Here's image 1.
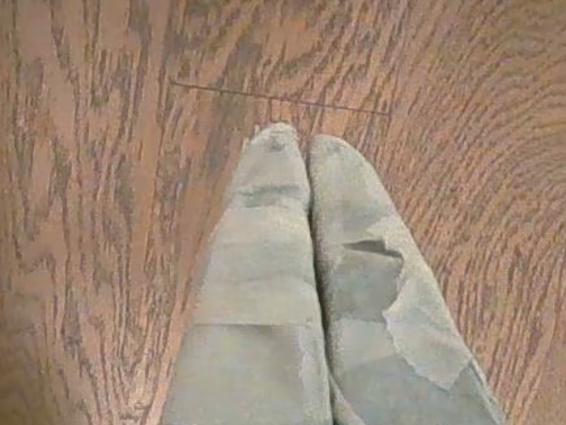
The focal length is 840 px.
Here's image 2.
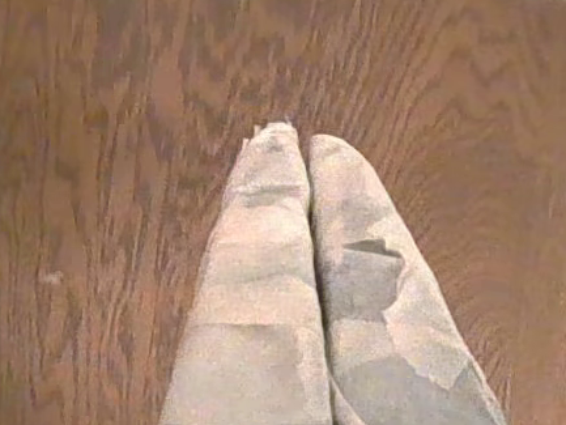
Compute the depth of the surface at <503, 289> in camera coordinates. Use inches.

25.1

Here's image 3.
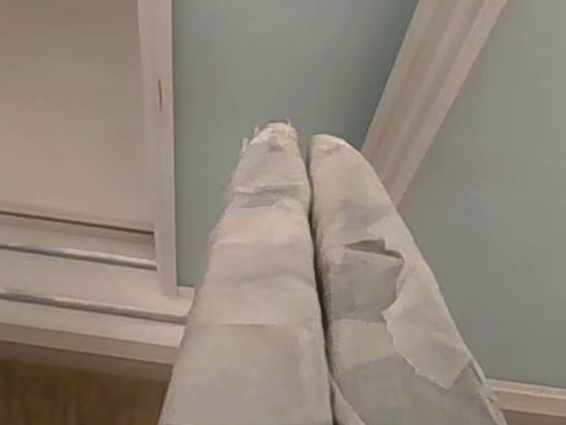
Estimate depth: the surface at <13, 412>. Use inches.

26.4

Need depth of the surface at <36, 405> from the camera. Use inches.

26.5

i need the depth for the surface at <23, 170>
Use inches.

26.9

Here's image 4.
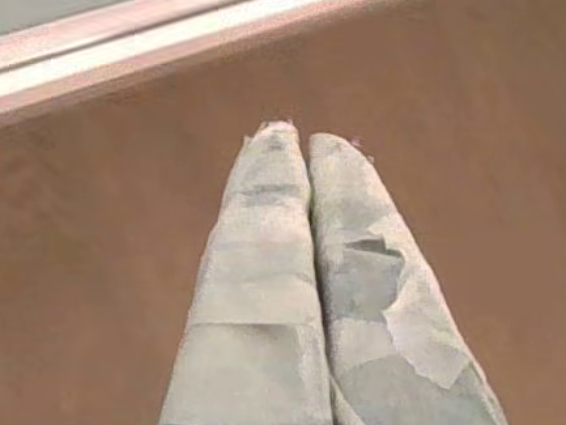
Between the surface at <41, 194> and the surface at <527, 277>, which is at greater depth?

surface at <527, 277>

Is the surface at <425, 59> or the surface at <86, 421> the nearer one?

surface at <86, 421>

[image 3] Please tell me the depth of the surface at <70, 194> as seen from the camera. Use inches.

26.9

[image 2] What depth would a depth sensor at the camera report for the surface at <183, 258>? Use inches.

24.1

